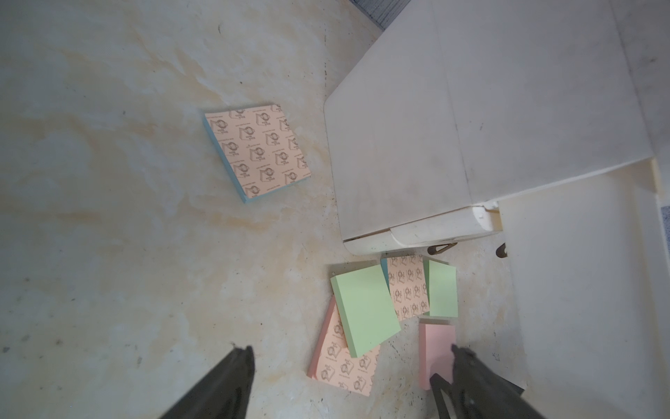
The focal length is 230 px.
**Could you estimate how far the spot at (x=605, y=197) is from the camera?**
The camera is 12.1 cm from the spot at (x=605, y=197).

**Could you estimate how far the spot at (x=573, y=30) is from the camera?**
The camera is 11.8 cm from the spot at (x=573, y=30).

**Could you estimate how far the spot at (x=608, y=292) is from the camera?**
The camera is 12.5 cm from the spot at (x=608, y=292).

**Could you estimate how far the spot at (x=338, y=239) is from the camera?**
The camera is 27.6 cm from the spot at (x=338, y=239).

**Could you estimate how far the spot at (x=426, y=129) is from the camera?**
The camera is 18.4 cm from the spot at (x=426, y=129).

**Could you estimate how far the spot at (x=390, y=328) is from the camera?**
The camera is 27.5 cm from the spot at (x=390, y=328).

